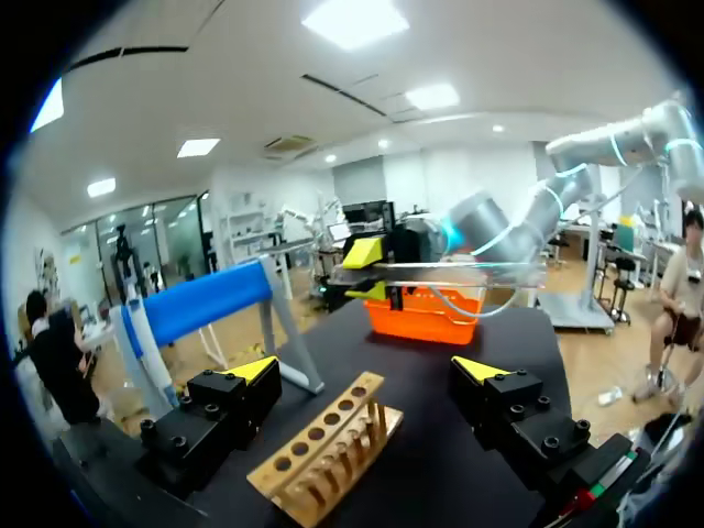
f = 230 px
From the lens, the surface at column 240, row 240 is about 4.19 meters away.
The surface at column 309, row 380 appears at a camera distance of 0.41 meters.
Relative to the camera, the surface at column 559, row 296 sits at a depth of 1.92 meters.
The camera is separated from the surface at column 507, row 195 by 4.11 meters.
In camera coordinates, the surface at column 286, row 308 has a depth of 0.40 meters.
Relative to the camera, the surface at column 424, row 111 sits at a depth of 2.90 meters.
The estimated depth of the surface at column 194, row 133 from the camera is 2.06 meters.
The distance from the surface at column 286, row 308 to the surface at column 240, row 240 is 4.51 meters.
